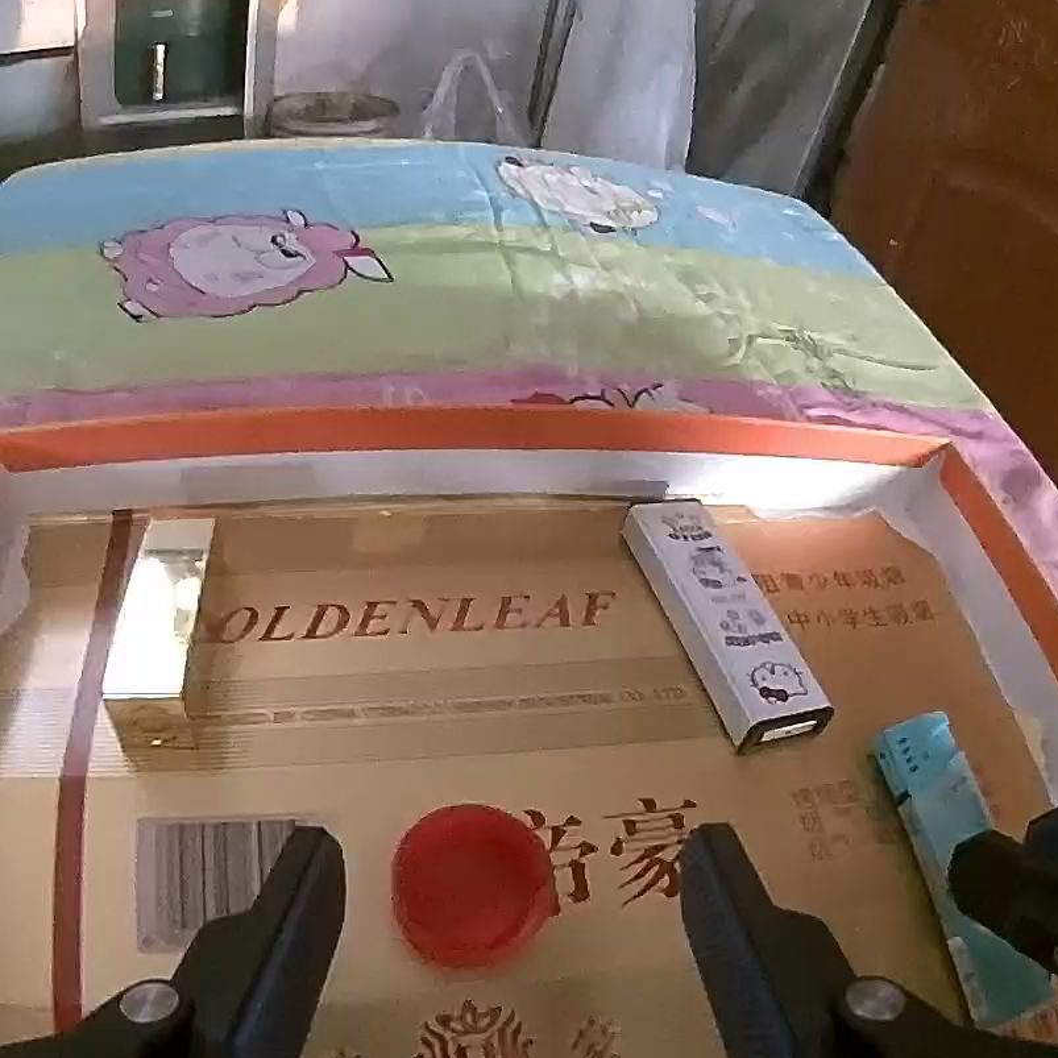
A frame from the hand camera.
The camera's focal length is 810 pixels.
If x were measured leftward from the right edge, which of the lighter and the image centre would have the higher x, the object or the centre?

The centre.

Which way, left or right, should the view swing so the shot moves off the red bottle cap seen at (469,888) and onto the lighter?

Right.

